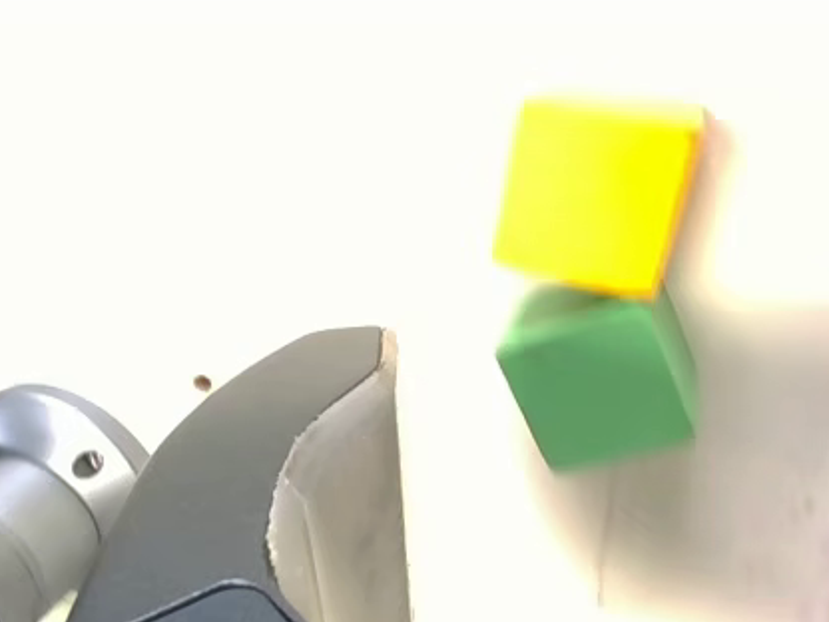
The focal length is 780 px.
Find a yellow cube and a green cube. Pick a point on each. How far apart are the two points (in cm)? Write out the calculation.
Yellow cube: at (602, 172), depth: about 17.9 cm
Green cube: at (598, 367), depth: about 19.7 cm
Difference across the image: about 4.4 cm
Depth difference = 19.7 - 17.9 = 1.8 cm
Distance = sqrt(difference across the image^2 + depth difference^2) = sqrt(4.4^2 + 1.8^2) = 4.8 cm
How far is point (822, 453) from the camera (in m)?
0.23
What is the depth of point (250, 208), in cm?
25.2
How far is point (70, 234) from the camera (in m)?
0.28
